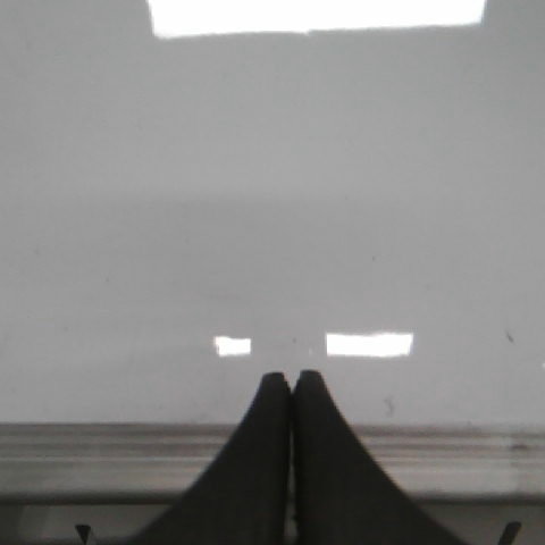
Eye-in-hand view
1. Moving forward 2 centimeters along where it's aimed, does the hand stay short of the rail at 517,457? Answer yes or no.
yes
2. Please tell me if, in the camera image, the end effector must shift up or down to be aimed at the rail at 517,457.
down
3. Lateral shift needed to align the end effector with the rail at 517,457? Give it in centimetres.
right by 6.3
